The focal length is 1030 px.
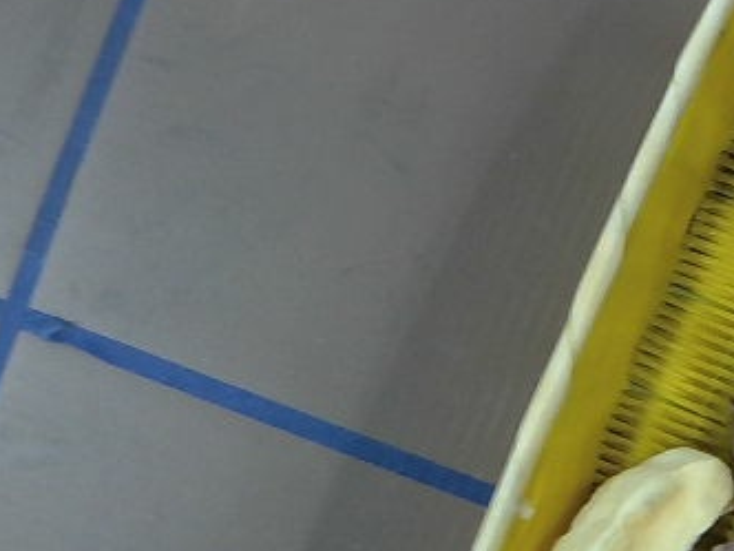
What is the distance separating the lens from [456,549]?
42.4 centimetres

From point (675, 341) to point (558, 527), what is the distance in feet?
0.284

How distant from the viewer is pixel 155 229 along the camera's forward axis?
43.6 centimetres

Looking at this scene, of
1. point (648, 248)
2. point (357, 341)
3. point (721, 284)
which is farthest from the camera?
point (357, 341)

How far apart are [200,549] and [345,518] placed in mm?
61

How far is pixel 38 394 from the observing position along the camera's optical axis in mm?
445

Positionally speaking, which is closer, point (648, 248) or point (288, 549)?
point (648, 248)

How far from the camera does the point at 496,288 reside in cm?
41.8

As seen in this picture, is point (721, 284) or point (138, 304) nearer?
point (721, 284)

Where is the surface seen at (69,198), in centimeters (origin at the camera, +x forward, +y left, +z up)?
(44.0, 12.2, 3.2)

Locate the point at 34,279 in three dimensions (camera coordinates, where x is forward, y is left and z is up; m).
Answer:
(0.443, 0.136, -0.001)

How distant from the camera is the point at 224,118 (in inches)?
16.94

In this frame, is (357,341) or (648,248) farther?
(357,341)

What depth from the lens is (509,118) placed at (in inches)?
16.33

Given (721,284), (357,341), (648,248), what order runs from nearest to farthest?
1. (648,248)
2. (721,284)
3. (357,341)

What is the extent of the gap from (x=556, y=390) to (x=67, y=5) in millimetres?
257

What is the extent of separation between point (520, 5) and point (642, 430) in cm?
17.9

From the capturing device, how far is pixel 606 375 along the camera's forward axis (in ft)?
1.244

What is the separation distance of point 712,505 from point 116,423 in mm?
241

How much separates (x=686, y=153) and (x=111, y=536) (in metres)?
0.278

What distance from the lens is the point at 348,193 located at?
0.425m

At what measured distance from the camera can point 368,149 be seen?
423mm

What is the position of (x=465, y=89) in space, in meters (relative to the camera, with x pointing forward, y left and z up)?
(0.417, -0.040, 0.076)
